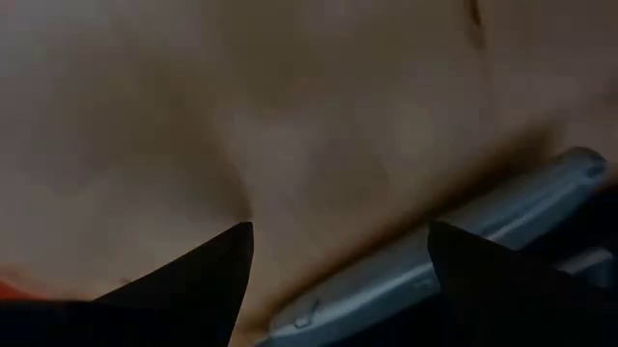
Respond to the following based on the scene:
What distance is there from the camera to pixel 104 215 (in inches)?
4.05

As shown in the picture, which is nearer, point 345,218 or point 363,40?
point 363,40

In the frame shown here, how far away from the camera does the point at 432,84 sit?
9.7cm

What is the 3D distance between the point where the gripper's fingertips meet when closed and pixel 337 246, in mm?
26

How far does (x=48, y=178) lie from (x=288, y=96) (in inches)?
2.95

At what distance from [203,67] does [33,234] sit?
8.1 cm

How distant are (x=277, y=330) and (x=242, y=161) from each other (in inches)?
3.30

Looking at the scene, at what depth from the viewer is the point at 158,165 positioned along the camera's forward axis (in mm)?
96

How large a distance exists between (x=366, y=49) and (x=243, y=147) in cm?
4.6

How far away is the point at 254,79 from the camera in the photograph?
8.7cm

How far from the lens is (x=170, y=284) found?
0.06 m

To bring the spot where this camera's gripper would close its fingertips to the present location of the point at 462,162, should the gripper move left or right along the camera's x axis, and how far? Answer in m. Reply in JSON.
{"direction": "right", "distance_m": 0.046}

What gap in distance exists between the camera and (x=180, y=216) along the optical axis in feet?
0.36

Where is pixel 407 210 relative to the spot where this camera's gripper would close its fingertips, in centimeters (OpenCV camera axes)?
(2.8, -0.4, 1.8)

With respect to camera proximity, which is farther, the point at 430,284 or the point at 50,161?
the point at 430,284

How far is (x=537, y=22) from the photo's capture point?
0.09 meters

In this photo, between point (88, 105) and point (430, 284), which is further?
point (430, 284)

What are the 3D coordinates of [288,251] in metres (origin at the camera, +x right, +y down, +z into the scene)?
(-0.009, 0.031, 0.128)

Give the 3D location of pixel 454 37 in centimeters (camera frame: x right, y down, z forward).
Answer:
(4.1, -4.0, 9.0)

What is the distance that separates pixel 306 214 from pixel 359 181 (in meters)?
0.02

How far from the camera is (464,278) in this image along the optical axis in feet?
0.28

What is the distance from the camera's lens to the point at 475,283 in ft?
0.26

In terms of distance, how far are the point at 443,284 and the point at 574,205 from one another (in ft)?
0.21

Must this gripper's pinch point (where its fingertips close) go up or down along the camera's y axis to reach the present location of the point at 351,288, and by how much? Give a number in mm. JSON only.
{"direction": "down", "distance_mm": 29}

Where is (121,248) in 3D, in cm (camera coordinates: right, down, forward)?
(-6.8, 2.6, 11.2)
